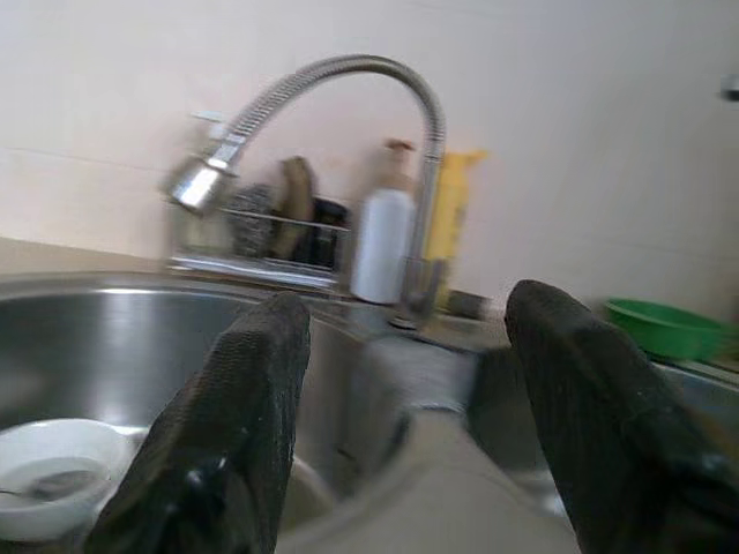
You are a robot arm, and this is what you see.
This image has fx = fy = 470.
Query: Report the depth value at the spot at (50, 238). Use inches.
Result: ~22.4 inches.
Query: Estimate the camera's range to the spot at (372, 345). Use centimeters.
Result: ~43.3 centimeters.
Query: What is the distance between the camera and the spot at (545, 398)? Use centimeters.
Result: ~8.1 centimeters.
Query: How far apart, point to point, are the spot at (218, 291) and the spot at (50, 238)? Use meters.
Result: ~0.250 meters.
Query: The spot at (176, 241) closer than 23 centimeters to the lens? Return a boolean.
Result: False
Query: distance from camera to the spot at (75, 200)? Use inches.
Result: ~22.3 inches.
